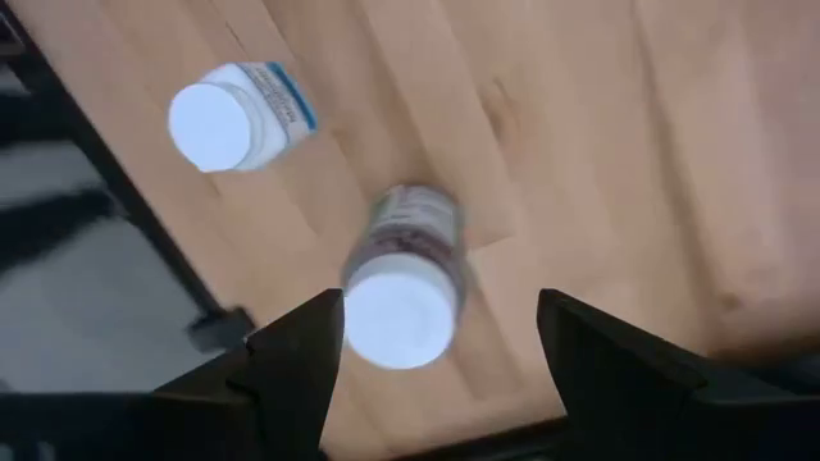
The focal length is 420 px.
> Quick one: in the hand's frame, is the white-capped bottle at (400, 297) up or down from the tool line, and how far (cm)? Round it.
down by 3
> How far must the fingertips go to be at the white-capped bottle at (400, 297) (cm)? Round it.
7
